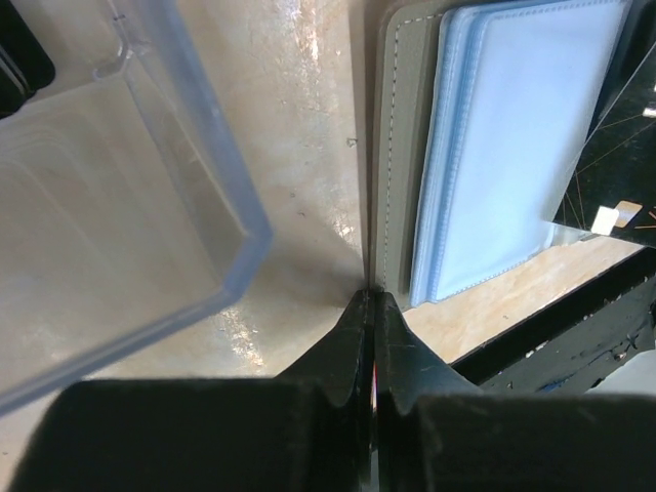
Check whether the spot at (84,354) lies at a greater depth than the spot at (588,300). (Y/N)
N.

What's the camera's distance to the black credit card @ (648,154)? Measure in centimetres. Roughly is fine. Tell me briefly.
Estimated at 13 centimetres.

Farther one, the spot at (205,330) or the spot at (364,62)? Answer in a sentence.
The spot at (205,330) is further.

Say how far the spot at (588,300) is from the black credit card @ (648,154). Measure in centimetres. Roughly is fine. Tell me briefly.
Straight line: 15 centimetres.

